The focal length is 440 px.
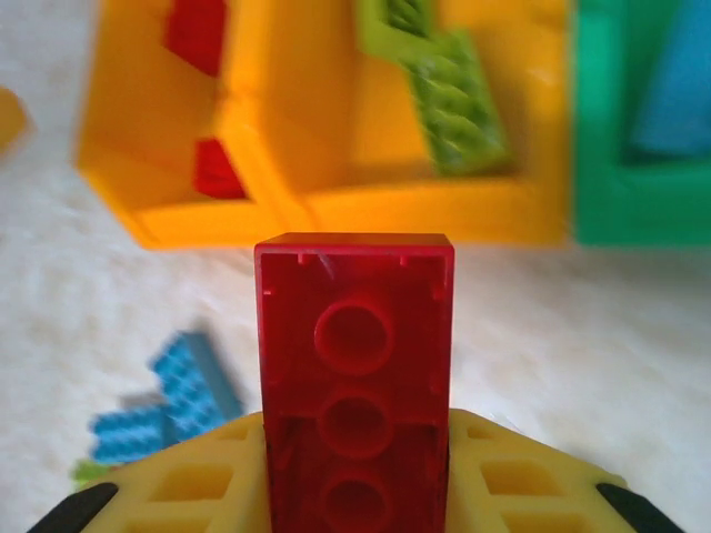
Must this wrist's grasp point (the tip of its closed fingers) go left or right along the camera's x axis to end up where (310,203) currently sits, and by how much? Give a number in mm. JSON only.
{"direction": "left", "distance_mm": 21}

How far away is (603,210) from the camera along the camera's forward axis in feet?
0.463

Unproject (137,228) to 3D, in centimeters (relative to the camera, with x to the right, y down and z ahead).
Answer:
(-13.0, -2.6, 25.9)

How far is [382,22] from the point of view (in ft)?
0.656

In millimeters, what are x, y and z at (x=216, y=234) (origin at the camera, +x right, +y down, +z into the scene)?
(-76, -20, 237)

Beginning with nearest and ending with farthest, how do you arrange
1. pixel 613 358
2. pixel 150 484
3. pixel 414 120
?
pixel 150 484 → pixel 613 358 → pixel 414 120

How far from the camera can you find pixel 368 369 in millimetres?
75

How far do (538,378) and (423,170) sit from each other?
110 mm

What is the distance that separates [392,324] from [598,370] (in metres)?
0.137

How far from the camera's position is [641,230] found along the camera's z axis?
14.1 centimetres

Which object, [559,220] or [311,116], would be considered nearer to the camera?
[559,220]

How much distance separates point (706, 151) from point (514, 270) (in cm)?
7.9

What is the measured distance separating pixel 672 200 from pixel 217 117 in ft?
0.882

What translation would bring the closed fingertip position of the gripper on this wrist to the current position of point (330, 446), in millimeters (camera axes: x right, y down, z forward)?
(-5, -4, -16)

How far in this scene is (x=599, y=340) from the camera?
0.174 metres

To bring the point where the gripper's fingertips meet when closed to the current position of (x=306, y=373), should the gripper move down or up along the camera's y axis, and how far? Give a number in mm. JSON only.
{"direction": "up", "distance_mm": 17}

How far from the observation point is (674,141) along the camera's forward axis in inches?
5.49

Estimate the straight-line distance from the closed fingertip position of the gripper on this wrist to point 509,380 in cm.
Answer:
11.6

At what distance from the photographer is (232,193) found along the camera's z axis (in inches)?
10.19

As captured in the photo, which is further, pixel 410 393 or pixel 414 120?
pixel 414 120

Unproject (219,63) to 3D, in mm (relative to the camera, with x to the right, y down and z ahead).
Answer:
(-88, -133, 279)

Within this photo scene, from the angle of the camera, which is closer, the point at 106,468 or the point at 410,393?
the point at 410,393

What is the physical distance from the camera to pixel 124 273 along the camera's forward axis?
0.327 meters

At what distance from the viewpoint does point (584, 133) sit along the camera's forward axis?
0.417 ft

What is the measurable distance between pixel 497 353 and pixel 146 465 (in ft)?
0.514

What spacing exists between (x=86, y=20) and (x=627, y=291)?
1.619 feet

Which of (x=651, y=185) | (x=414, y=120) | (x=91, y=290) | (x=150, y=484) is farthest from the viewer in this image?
(x=91, y=290)
